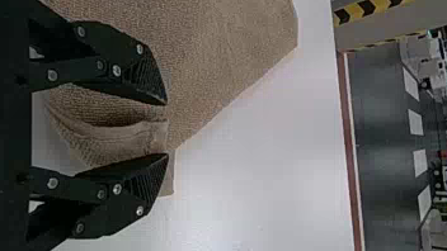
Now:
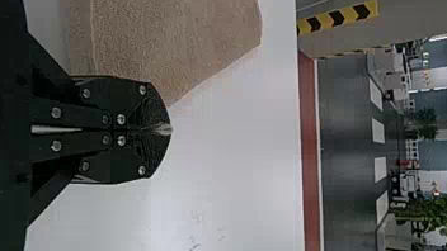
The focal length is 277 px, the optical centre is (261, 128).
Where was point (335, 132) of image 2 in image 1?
[370, 126]
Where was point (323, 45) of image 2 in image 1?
[353, 37]
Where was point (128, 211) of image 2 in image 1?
out of view
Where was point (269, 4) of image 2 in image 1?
[303, 0]
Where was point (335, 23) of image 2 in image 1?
[366, 13]
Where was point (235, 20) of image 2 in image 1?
[269, 22]
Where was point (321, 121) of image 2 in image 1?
[355, 115]
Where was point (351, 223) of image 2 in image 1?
[392, 221]
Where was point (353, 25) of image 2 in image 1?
[386, 13]
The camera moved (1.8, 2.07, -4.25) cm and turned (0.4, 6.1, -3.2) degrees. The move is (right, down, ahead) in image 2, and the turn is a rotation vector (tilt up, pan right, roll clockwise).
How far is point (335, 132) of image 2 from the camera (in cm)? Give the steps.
Same point in image 1: (370, 126)
Lens distortion: small
Without the rotation = (370, 126) rotated by (-0.4, -6.1, 3.2) degrees = (337, 133)
Disparity in x = 337 - 335 = 2 px, too small to triangulate
Depth ≈ 376.6 cm
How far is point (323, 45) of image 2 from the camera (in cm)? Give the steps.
Same point in image 1: (353, 37)
Lens distortion: small
Without the rotation = (353, 37) rotated by (-0.4, -6.1, 3.2) degrees = (326, 46)
Disparity in x = 326 - 323 = 3 px, too small to triangulate
Depth ≈ 262.5 cm
